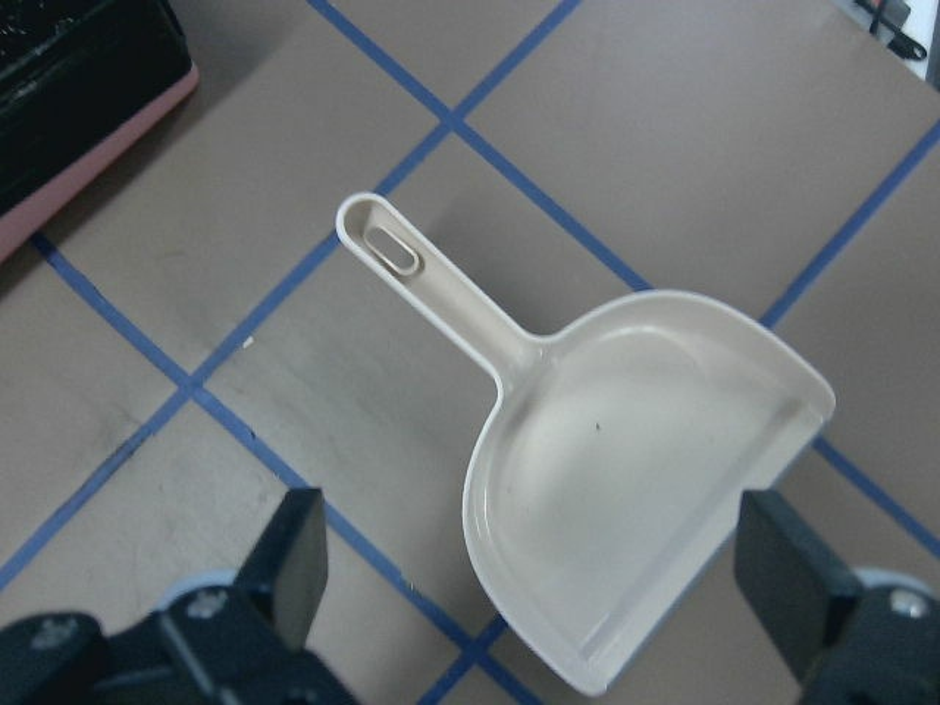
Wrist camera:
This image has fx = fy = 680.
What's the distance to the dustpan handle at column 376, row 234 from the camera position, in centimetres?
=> The depth is 43.8cm.
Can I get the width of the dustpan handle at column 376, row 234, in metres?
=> Close to 0.036m.
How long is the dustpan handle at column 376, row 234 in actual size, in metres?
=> About 0.158m, I think.
